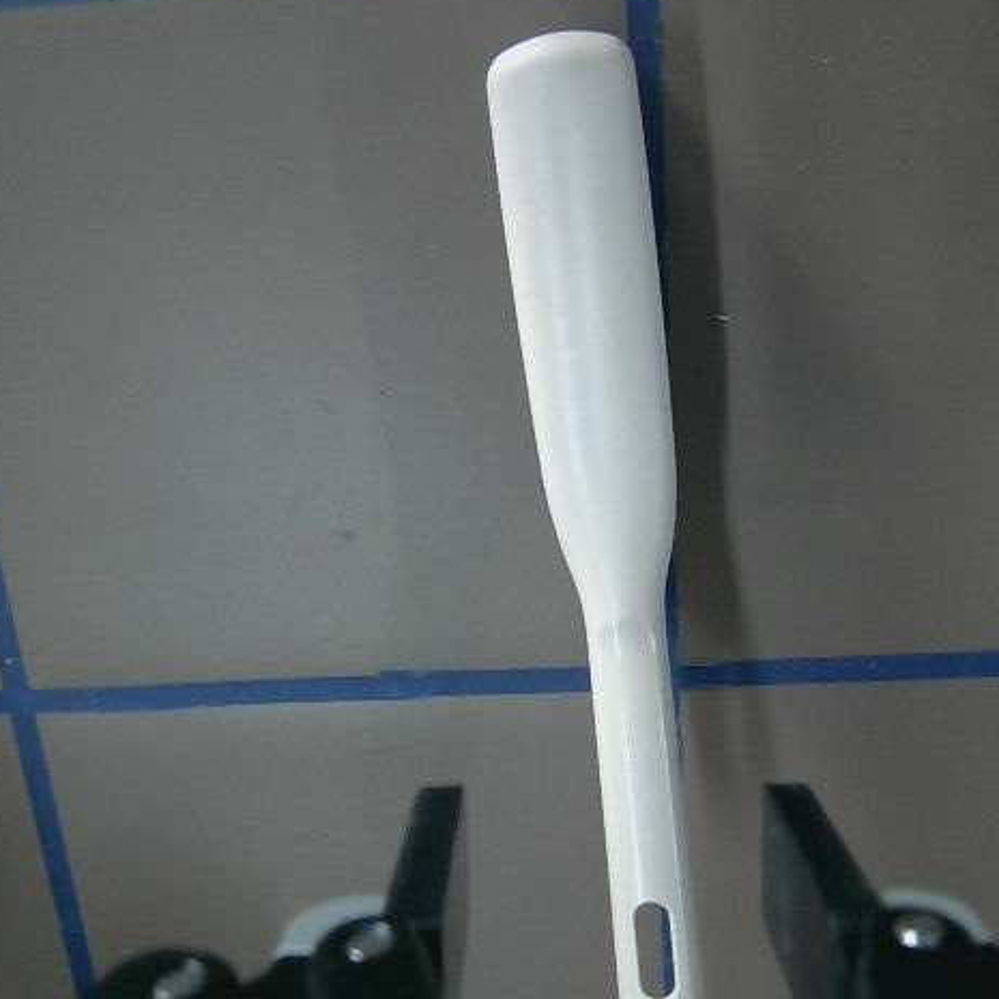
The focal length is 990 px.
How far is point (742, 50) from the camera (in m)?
0.291
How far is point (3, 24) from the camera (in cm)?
30.1
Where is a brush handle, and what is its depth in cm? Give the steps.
Pixel: (561, 91)
Edge pixels: (555, 35), (659, 906)
Span in the image = √((659 - 555)² + (906 - 35)²) = 877 px
True span ≈ 23.2 cm
Distance = focal length × true span / span in the image = 990 × 23.2 / 877 = 26.2 cm
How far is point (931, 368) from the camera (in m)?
0.313
